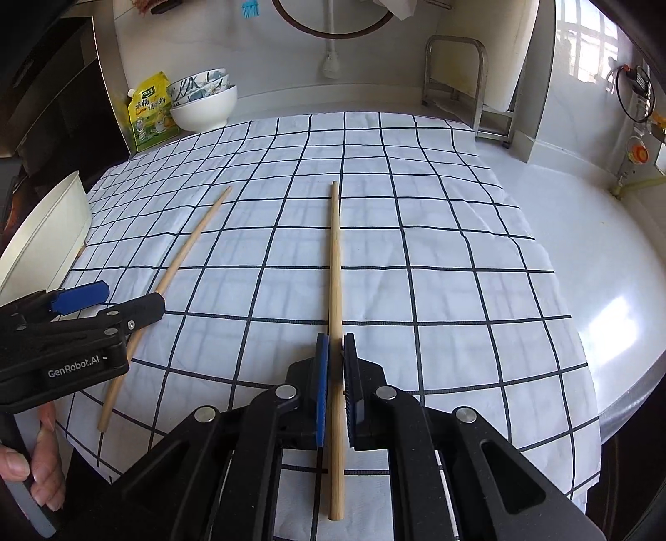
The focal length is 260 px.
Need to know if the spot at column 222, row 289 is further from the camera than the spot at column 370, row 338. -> Yes
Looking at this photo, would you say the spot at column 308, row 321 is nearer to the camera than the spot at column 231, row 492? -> No
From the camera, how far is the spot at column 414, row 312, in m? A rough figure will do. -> ~0.14 metres
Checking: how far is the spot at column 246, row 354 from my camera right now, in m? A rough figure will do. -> ~0.13 metres
